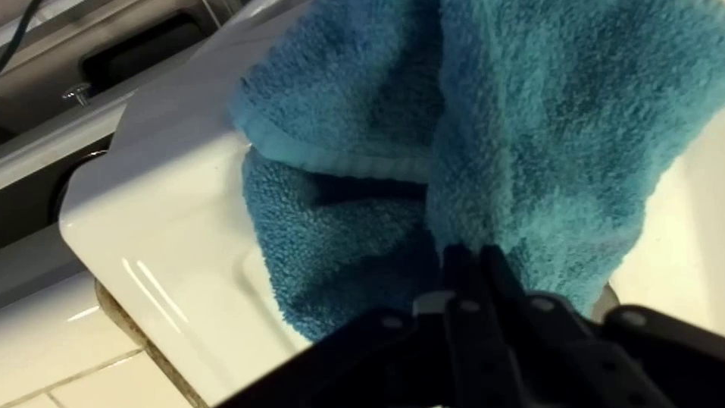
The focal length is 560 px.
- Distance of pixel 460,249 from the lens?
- 16.1 cm
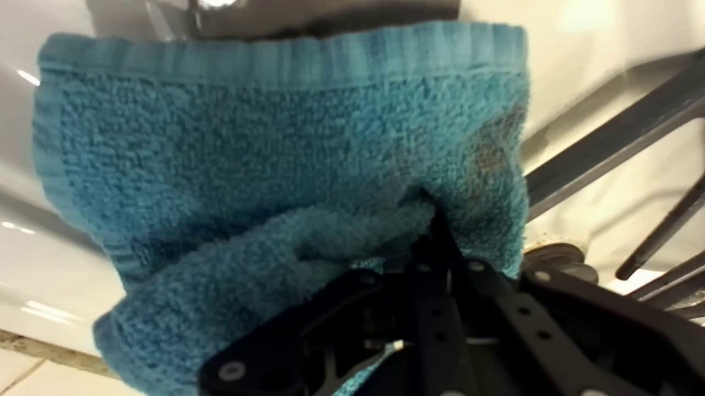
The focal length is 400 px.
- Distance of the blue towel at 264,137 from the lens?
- 11.5 cm
